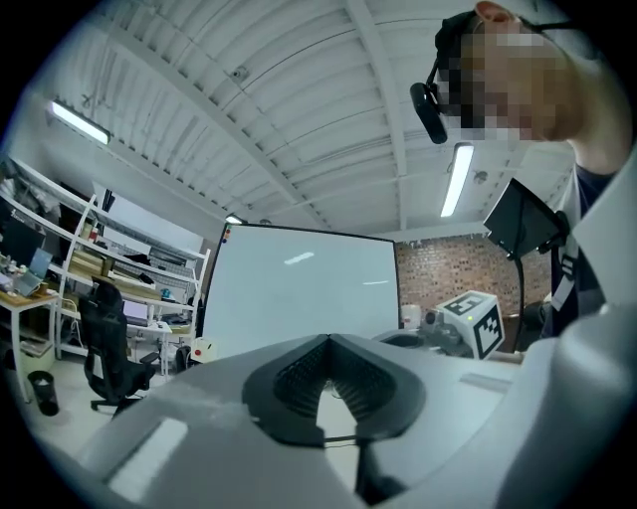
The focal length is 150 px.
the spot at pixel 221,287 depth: 0.75 metres
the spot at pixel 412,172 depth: 1.59 metres
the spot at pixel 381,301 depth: 0.84 metres
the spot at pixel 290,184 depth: 1.93 metres
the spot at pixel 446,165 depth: 1.37 metres
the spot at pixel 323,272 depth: 0.86 metres
